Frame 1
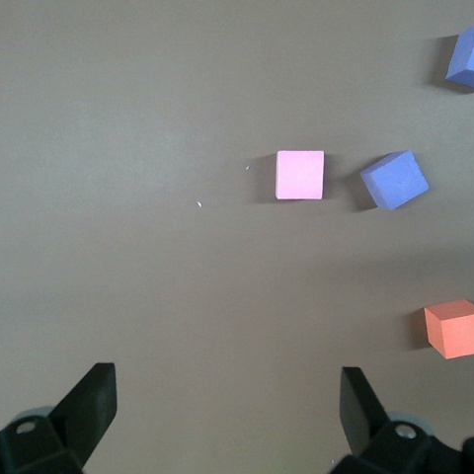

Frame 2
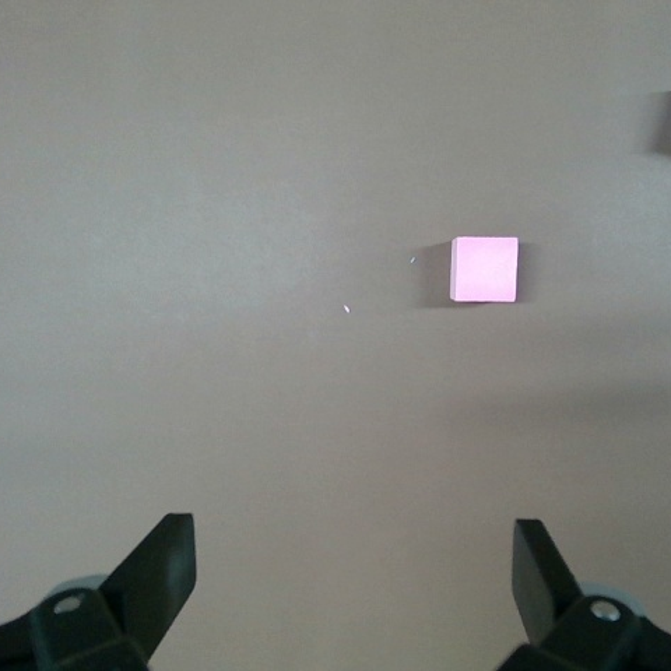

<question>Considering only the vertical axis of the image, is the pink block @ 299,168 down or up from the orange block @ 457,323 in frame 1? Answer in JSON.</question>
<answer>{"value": "up"}</answer>
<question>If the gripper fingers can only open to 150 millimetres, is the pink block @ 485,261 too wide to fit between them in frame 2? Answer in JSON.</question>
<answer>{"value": false}</answer>
